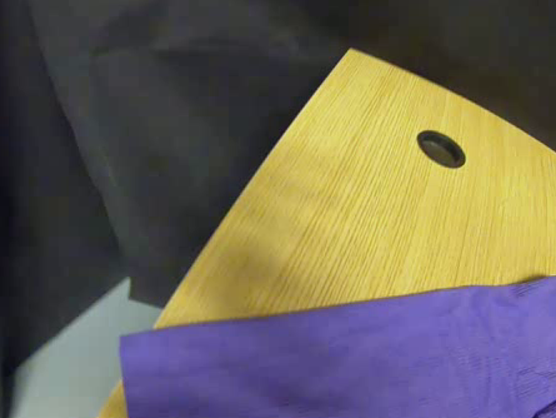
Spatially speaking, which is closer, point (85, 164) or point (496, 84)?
point (496, 84)

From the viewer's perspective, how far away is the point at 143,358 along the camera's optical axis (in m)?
0.217

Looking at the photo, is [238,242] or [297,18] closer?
[238,242]

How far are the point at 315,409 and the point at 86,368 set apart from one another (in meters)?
0.813

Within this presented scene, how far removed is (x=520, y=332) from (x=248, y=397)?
9.21 inches

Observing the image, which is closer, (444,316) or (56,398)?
(444,316)

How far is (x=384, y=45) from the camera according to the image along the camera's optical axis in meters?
0.461

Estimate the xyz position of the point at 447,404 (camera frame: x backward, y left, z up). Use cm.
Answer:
(-23.2, -12.6, -14.6)

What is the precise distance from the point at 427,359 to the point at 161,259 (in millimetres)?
706

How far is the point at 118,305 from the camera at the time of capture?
36.26 inches

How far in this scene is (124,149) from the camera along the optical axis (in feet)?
2.072

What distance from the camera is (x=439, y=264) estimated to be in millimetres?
307

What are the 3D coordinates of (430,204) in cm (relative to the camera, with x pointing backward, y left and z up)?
(-34.6, -13.8, 1.0)

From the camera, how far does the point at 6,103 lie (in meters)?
0.457

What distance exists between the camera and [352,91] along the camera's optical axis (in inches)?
16.97

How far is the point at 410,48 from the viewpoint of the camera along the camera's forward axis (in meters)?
0.447

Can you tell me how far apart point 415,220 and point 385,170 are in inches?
2.41

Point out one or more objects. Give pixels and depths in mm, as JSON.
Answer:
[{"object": "wooden table", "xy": [341, 212], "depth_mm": 321}]
